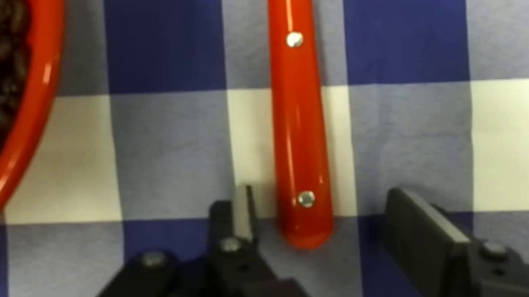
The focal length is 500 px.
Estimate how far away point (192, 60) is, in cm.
16.8
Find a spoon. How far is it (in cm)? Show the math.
Location: (297, 102)
Endpoints: (271, 85), (320, 82)
Span in the image = √((320 − 271)² + (85 − 82)²) = 49 px
True span ≈ 1.5 cm
Depth = focal length × true span / span in the image = 500 × 1.5 / 49 = 15.3 cm
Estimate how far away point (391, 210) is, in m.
0.163
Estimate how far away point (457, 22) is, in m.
0.164
